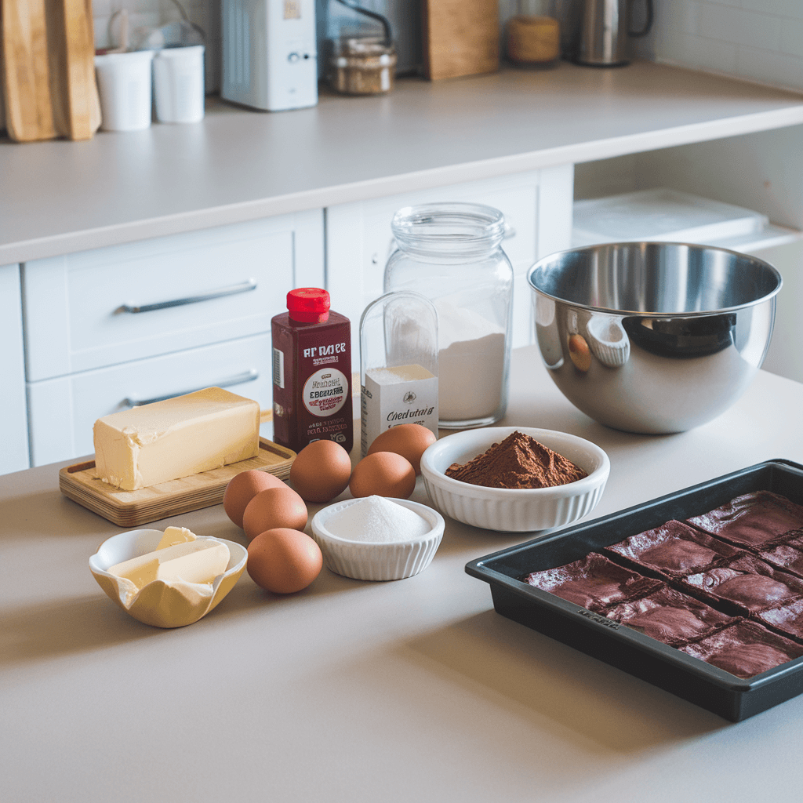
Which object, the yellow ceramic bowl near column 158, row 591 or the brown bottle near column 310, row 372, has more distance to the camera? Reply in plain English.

That would be the brown bottle.

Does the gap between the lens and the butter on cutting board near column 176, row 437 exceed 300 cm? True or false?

False

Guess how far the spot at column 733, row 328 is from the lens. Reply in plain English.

Depth: 163 cm.

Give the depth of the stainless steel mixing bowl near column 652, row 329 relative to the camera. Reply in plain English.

The camera is 161 cm from the stainless steel mixing bowl near column 652, row 329.

